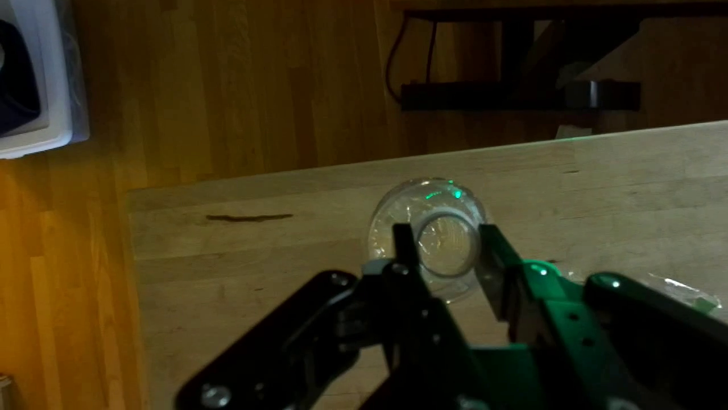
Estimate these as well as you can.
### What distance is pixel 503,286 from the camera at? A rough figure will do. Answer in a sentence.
It's about 14 cm away.

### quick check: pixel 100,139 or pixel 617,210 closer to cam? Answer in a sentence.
Pixel 617,210 is closer to the camera.

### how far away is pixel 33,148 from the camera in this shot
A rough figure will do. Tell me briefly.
About 126 cm.

